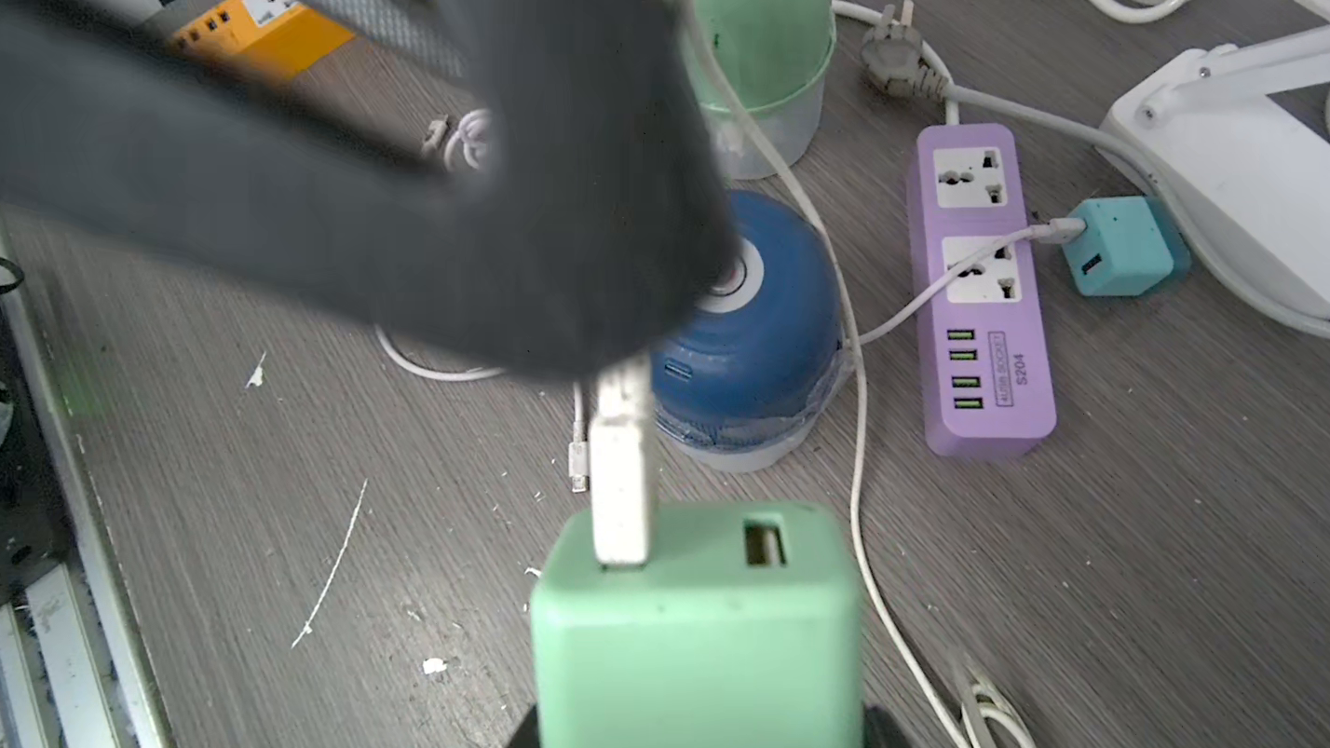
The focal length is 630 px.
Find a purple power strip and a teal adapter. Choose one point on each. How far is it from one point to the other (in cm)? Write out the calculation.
Purple power strip: pixel (987, 298), depth ≈ 29.2 cm
Teal adapter: pixel (1118, 246), depth ≈ 29.0 cm
Gap in the image plane ≈ 6.4 cm
Depth gap = 29.2 - 29.0 = 0.2 cm
Distance = √(gap in the image plane² + depth gap²) = √(6.4² + 0.2²) = 6.4 cm
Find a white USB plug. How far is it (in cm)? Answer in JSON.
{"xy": [617, 475], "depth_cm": 7.3}
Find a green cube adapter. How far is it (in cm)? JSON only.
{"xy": [696, 686], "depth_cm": 7.0}
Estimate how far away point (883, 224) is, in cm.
34.9
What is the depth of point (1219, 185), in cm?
30.8
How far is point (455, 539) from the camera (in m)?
0.316
